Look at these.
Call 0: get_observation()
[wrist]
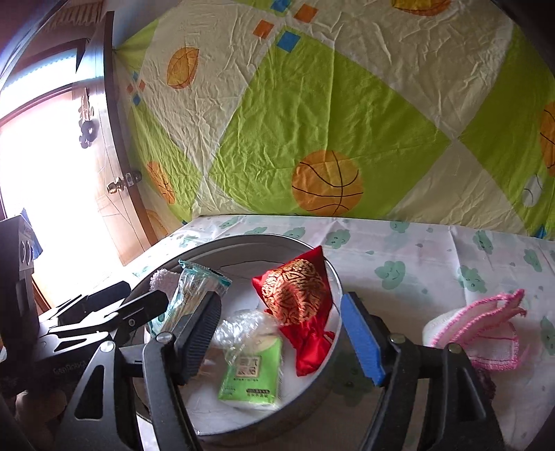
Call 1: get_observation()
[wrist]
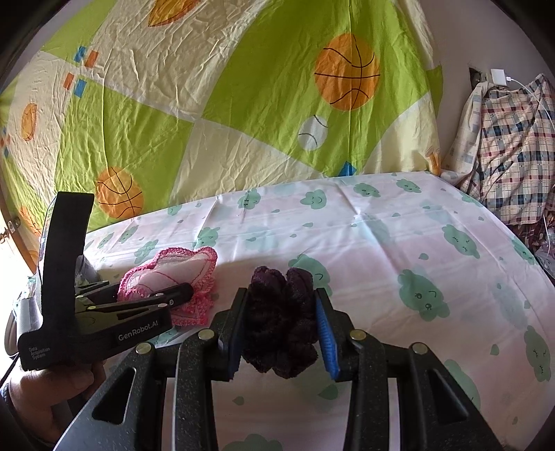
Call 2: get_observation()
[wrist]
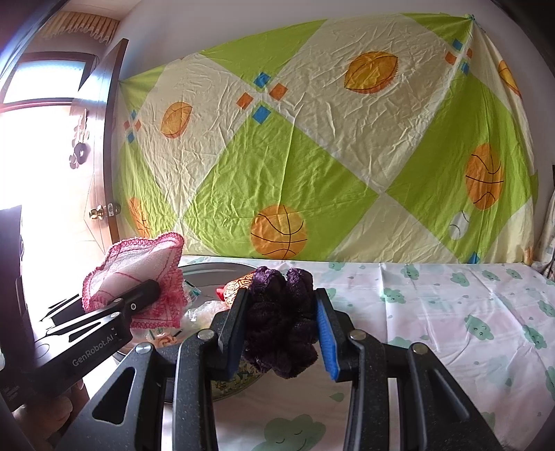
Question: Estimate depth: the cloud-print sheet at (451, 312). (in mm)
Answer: ~235 mm

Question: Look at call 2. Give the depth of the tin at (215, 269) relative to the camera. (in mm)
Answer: ~386 mm

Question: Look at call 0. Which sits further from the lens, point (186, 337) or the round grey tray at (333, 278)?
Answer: the round grey tray at (333, 278)

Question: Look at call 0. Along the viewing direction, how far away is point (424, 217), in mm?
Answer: ~343 mm

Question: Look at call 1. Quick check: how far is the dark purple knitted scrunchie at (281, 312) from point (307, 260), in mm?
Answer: ~127 mm

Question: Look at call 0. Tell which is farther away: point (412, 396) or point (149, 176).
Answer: point (149, 176)

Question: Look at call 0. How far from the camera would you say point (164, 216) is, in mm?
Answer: ~775 mm

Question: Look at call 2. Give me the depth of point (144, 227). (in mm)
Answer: ~682 mm

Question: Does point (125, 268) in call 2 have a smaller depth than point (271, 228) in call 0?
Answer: yes

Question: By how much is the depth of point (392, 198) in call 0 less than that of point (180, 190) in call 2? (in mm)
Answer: 220 mm

